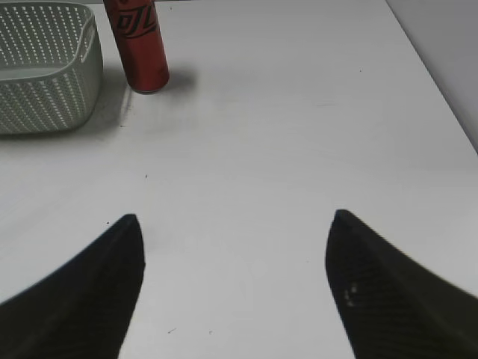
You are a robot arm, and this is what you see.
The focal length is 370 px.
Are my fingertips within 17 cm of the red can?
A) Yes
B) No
B) No
